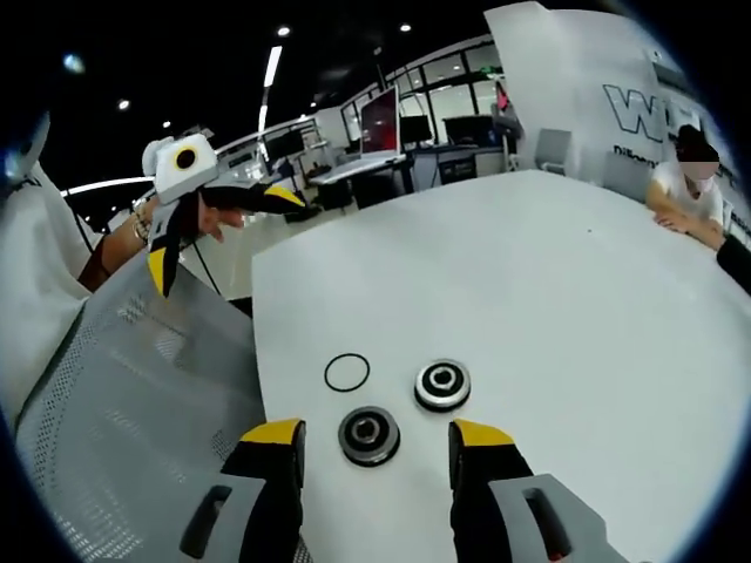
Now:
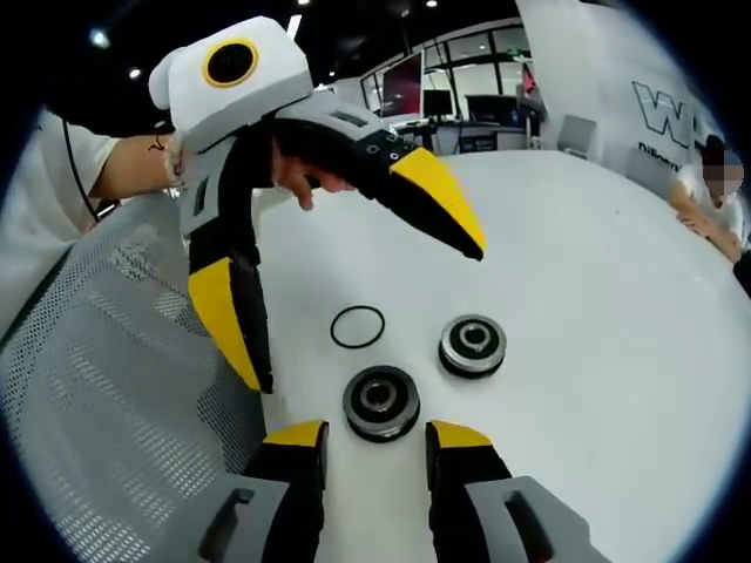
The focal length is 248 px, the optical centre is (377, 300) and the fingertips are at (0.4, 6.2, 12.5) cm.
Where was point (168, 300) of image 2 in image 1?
[168, 341]
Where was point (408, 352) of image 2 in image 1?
[390, 393]
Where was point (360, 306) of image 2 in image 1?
[349, 354]
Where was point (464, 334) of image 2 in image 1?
[433, 377]
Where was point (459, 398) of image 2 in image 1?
[433, 428]
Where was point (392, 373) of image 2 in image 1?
[376, 412]
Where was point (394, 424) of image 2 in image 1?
[381, 451]
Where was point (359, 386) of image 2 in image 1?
[350, 423]
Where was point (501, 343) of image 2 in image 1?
[466, 381]
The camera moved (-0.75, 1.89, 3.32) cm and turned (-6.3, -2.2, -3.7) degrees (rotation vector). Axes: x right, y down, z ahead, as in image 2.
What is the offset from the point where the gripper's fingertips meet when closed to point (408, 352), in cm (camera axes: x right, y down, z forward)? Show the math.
In image 1: (390, 393)
Lens distortion: small
Corrected for the turn = (390, 393) rotated by (6.3, 2.2, 3.7) degrees = (394, 364)
Parallax in x = 394 - 408 = -14 px
Pixels from centre = 394 - 377 = 17 px
Depth = (focal length × move right - pixels from centre × move ahead) / parallax = (248 × (-0.75) - 17 × 3.32) / (-14) = (-186 - 56.44) / (-14) = -242.44 / (-14) = 17.3 cm
Right of the camera = (x - centre x) × depth / focal length = (408 - 377) × 17.3 / 248 = 2.2 cm
Down from the camera = (y - centre y) × depth / focal length = (352 - 300) × 17.3 / 248 = 3.6 cm
From the fingertips = (right, down, depth) - fingertips = (2.2, 3.6, 17.3) - (0.4, 6.2, 12.5) = (1.8, -2.6, 4.8) cm
Between the fingers? no
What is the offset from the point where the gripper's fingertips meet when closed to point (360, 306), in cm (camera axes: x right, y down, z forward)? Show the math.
In image 1: (349, 354)
Lens distortion: small
Corrected for the turn = (349, 354) rotated by (6.3, 2.2, 3.7) degrees = (357, 324)
Parallax in y = 324 - 306 = 18 px
Pixels from centre = 324 - 300 = 24 px
Depth = (focal length × move down - pixels from centre × move ahead) / parallax = (248 × 1.89 - 24 × 3.32) / 18 = (468.72 - 79.68) / 18 = 389.04 / 18 = 21.6 cm
Right of the camera = (x - centre x) × depth / focal length = (360 - 377) × 21.6 / 248 = -1.5 cm
Down from the camera = (y - centre y) × depth / focal length = (306 - 300) × 21.6 / 248 = 0.5 cm
From the fingertips = (right, down, depth) - fingertips = (-1.5, 0.5, 21.6) - (0.4, 6.2, 12.5) = (-1.9, -5.7, 9.1) cm
Between the fingers? no
